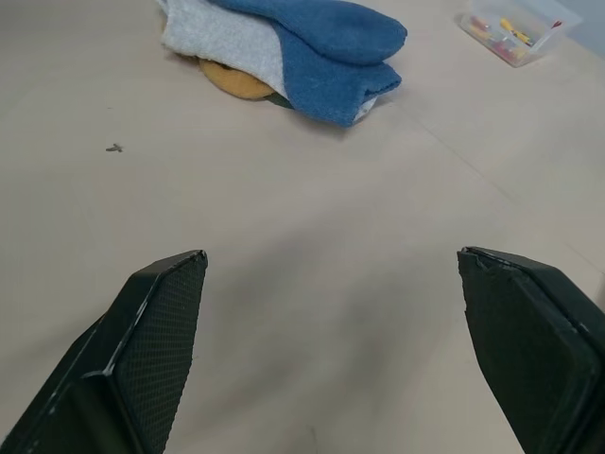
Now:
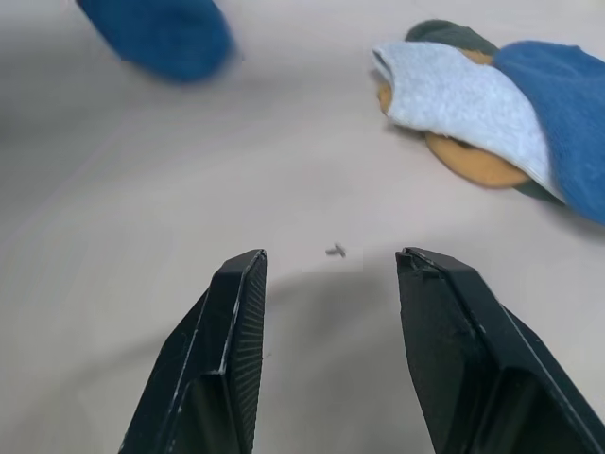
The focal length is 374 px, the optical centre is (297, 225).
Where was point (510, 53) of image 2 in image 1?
out of view
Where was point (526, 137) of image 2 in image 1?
[269, 59]
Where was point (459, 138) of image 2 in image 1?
[218, 61]
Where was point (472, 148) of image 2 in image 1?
[230, 68]
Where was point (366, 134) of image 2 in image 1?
[149, 61]
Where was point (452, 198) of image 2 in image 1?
[216, 107]
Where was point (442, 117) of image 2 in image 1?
[205, 44]
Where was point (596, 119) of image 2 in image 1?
[321, 48]
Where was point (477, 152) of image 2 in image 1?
[234, 71]
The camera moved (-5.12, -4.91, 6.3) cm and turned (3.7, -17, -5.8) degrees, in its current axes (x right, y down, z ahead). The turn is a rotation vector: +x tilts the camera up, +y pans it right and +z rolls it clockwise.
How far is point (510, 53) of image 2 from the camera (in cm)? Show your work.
Match in image 1: out of view, so can't triangulate
Depth by eye ≈ 23.8 cm
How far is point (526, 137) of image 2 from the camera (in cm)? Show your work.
Match in image 1: (269, 59)
Lens distortion: small
Without the rotation = (269, 59) rotated by (-3.7, 17, 5.8) degrees = (397, 87)
Parallax in x = 397 - 526 = -129 px
Pixels from centre = 397 - 297 = 100 px
Depth = (focal length * move right - pixels from centre * move ahead) / parallax = (374 * (-5.12) - 100 * 6.3) / (-129) = (-1914.88 - 630) / (-129) = -2544.88 / (-129) = 19.7 cm
